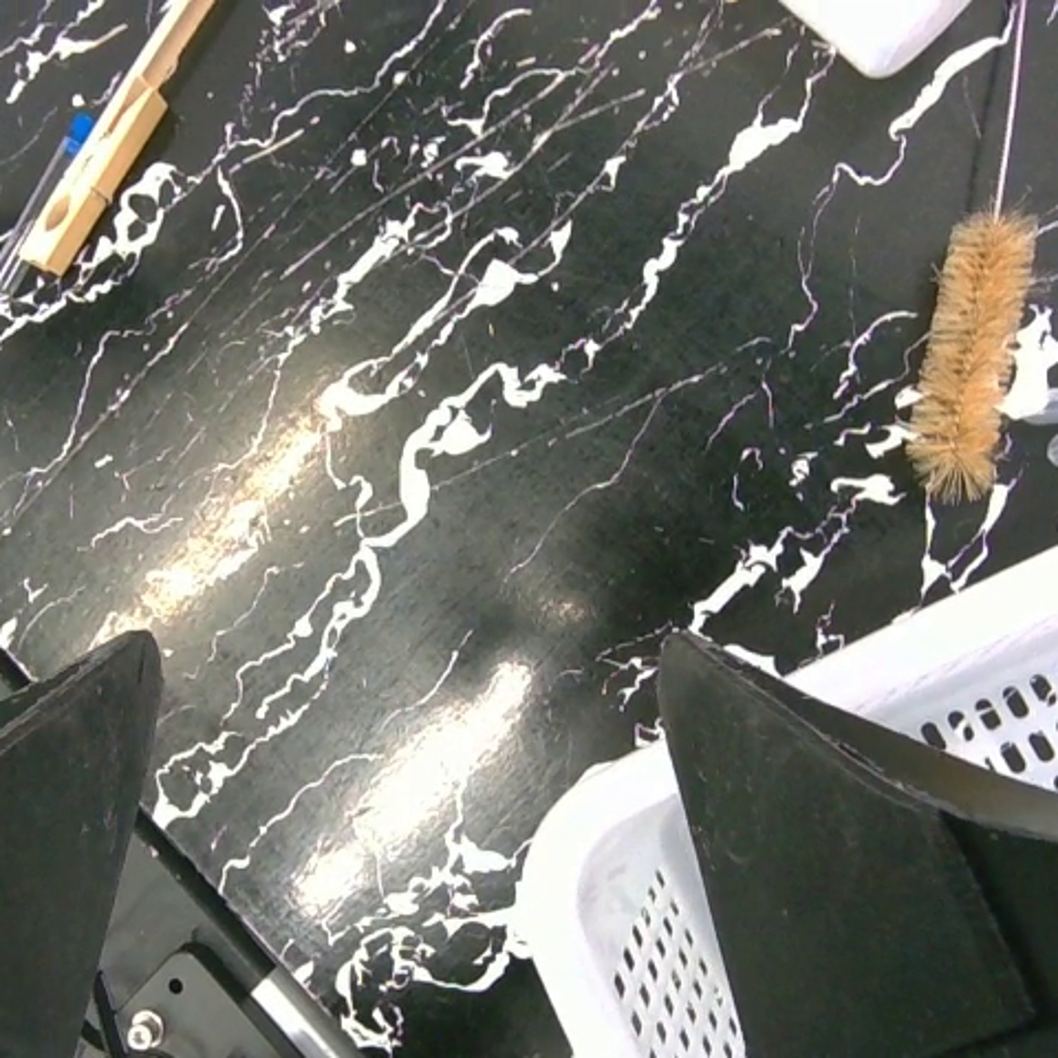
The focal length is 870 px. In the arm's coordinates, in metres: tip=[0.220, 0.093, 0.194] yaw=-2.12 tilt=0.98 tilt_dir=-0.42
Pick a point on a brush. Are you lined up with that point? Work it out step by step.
Brush: at (984, 287)
Spot straight below the gripper: (503, 635)
Gap right in the image ≈ 0.165 m
Gap up in the image ≈ 0.116 m
Image right, in the arm's axes = (cos(yaw), sin(yaw)) = (cos(-2.12), sin(-2.12)) = (-0.522, -0.853)
Image up, in the arm's axes = (-sin(yaw), cos(yaw)) = (0.853, -0.522)
Move = gap right · image right + gap up · image up = 0.165 · (-0.522, -0.853) + 0.116 · (0.853, -0.522) = (0.013, -0.201) m
Goal = tip + move = (0.220, 0.093) + (0.013, -0.201) = (0.233, -0.108) m
Length of the move = √(0.013² + (-0.201)²) = 0.201 m
Lined up (within 0.02 m)? 0.201 ≥ 0.02, so no
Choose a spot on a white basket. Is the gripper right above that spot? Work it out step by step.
White basket: at (997, 673)
Spot straight below the gripper: (503, 635)
Gap right in the image ≈ 0.168 m
Gap up in the image ≈ -0.013 m
Image right, in the arm's axes = (cos(yaw), sin(yaw)) = (cos(-2.12), sin(-2.12)) = (-0.522, -0.853)
Image up, in the arm's axes = (-sin(yaw), cos(yaw)) = (0.853, -0.522)
Move = gap right · image right + gap up · image up = 0.168 · (-0.522, -0.853) + (-0.013) · (0.853, -0.522) = (-0.099, -0.137) m
Goal = tip + move = (0.220, 0.093) + (-0.099, -0.137) = (0.121, -0.044) m
Length of the move = √((-0.099)² + (-0.137)²) = 0.169 m
Lined up (within 0.02 m)? 0.169 ≥ 0.02, so no
